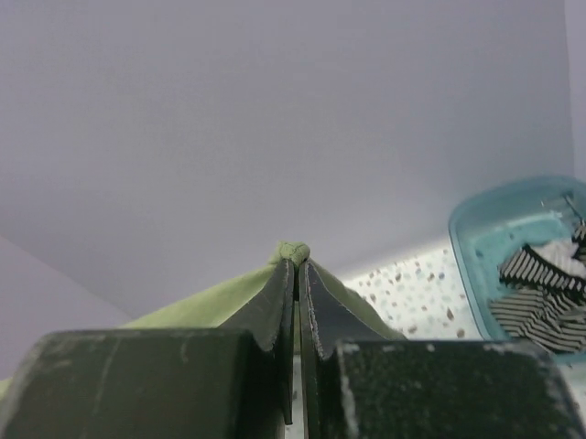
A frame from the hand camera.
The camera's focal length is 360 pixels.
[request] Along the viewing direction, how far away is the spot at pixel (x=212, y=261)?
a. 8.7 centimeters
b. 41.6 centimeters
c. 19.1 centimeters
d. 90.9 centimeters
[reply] d.
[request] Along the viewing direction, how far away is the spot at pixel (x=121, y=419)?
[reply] 2.9 centimeters
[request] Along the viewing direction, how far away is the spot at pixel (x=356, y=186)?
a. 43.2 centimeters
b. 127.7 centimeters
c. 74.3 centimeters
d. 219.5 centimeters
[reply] c.
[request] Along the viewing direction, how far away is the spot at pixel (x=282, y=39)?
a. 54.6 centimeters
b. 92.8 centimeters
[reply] a.
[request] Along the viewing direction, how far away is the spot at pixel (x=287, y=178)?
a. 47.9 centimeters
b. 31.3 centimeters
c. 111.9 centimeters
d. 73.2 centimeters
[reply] d.
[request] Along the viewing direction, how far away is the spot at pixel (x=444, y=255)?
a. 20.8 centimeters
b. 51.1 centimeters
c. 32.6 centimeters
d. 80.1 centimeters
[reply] d.
